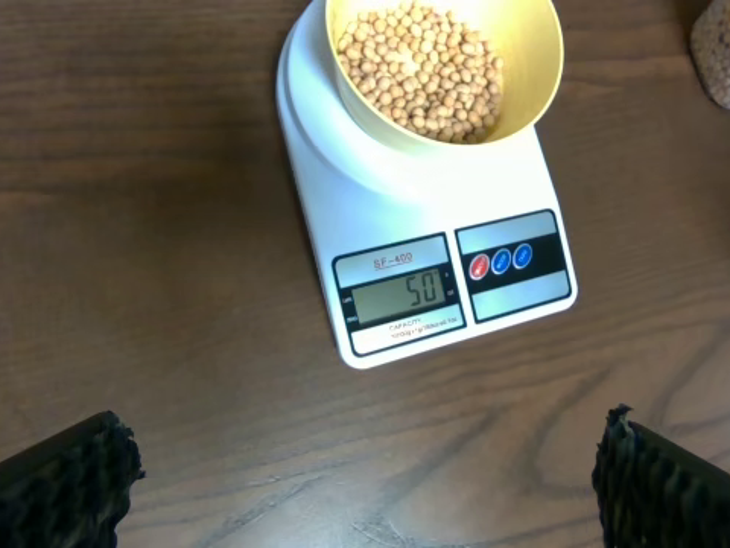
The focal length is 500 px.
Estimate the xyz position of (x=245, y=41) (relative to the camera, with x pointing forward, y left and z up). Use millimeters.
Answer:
(296, 72, 139)

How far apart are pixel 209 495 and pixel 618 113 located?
0.358m

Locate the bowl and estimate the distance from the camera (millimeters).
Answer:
(519,93), 263 millimeters

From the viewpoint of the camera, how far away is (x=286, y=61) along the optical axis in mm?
264

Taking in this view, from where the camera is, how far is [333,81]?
0.258m

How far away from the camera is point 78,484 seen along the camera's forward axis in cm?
8.2

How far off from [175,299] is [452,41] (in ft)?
0.674

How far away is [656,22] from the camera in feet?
1.218

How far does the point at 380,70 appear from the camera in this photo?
0.838ft

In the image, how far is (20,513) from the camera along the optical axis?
0.227 feet

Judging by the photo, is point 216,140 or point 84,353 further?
point 216,140

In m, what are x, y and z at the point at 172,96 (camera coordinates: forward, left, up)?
(0.281, 0.109, 0.101)

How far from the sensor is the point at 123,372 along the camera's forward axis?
251mm

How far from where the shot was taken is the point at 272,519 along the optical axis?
0.254 metres

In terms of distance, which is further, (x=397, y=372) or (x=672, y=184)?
(x=672, y=184)

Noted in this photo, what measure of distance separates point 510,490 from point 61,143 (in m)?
0.315

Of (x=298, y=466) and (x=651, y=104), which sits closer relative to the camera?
(x=298, y=466)

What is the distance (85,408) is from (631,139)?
14.94 inches
